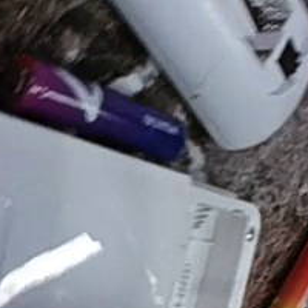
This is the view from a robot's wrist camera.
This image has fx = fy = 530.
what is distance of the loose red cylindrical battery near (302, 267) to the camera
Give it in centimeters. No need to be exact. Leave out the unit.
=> 17
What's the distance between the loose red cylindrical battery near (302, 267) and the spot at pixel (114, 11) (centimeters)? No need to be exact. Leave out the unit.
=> 11
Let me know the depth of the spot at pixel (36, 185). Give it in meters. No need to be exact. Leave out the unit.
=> 0.08
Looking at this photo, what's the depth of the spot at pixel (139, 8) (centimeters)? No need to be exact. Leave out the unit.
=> 11
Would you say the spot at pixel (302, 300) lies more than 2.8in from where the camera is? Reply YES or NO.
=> YES
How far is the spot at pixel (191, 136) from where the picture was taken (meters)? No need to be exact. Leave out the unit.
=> 0.13
